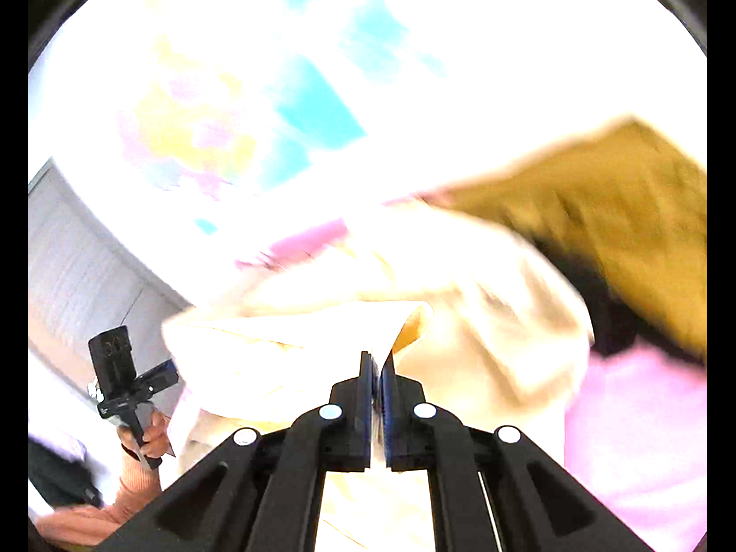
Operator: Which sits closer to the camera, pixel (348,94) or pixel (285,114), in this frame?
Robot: pixel (348,94)
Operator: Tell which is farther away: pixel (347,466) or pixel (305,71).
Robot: pixel (305,71)
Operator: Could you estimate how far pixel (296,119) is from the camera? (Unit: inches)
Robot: about 12.8 inches
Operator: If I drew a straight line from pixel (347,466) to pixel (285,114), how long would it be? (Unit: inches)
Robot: about 15.6 inches
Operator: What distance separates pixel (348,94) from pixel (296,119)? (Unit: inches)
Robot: about 3.6 inches
